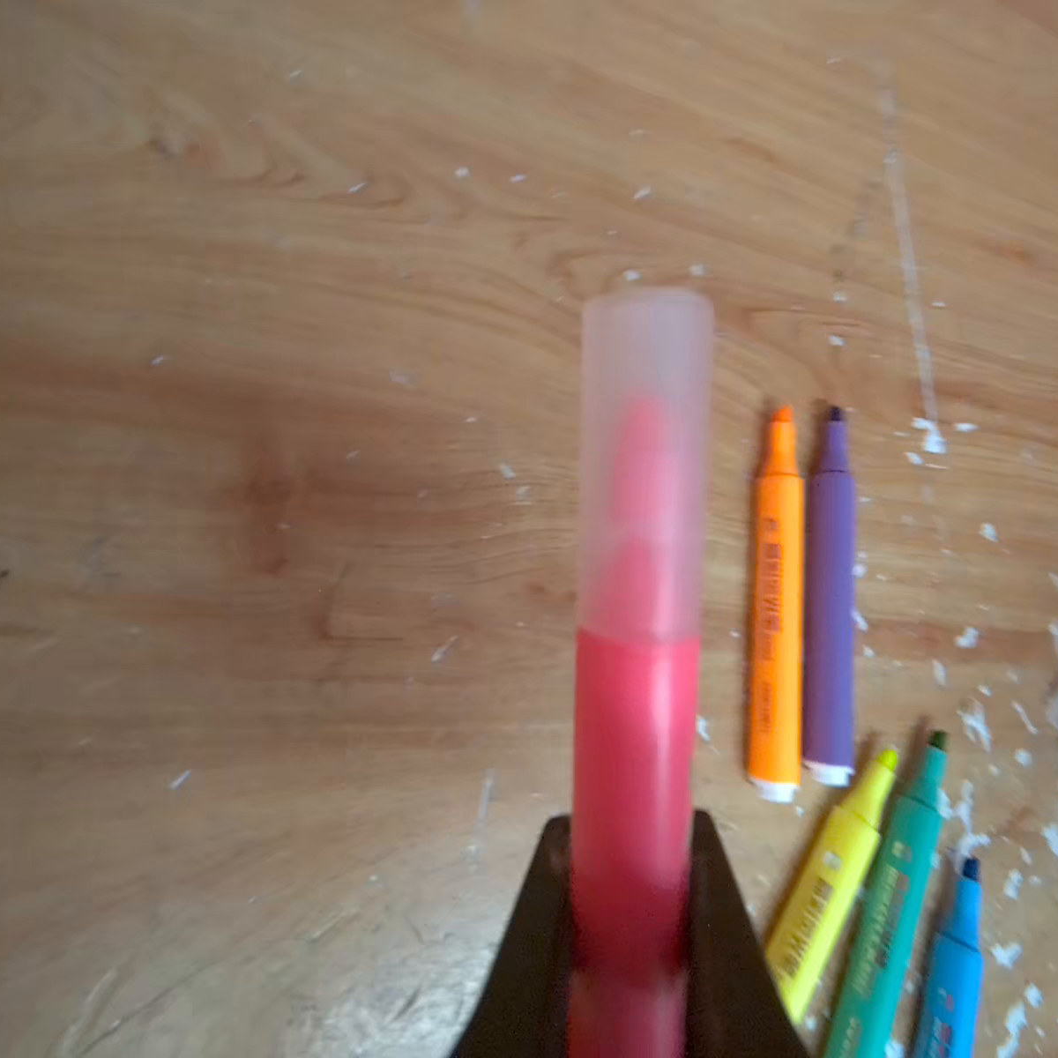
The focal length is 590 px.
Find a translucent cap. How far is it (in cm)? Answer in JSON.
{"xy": [644, 328], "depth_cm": 7.7}
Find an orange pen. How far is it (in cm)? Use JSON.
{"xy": [779, 534], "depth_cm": 20.2}
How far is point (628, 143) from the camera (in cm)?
21.8
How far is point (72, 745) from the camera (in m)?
0.137
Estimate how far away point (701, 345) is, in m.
0.081
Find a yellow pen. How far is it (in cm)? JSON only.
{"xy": [838, 861], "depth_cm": 19.1}
